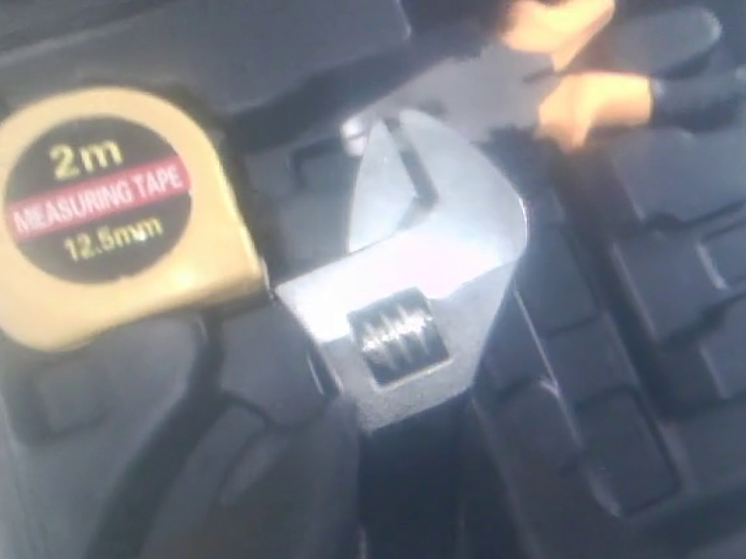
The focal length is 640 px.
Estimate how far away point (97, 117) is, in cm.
15.3
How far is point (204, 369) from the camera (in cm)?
15.1
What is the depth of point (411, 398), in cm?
10.9
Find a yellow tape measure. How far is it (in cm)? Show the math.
Position in the image: (123, 228)
Endpoints: (69, 93), (138, 317)
Apparent span = √((138 - 69)² + (317 - 93)²) = 234 px
Real span ≈ 5.6 cm
Distance from the camera = focal length · real span / apparent span = 640 · 5.6 / 234 = 15.3 cm
